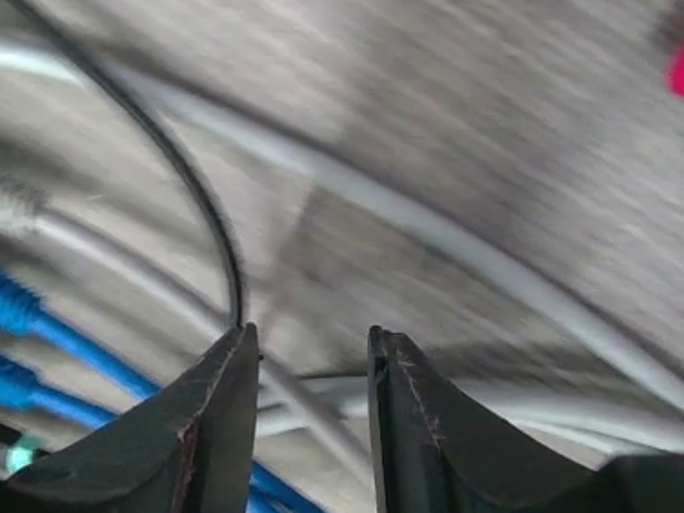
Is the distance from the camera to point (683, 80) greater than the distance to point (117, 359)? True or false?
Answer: false
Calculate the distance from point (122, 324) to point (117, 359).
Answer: about 1.3 centimeters
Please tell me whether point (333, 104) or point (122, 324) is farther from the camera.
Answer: point (122, 324)
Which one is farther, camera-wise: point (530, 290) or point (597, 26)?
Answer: point (530, 290)
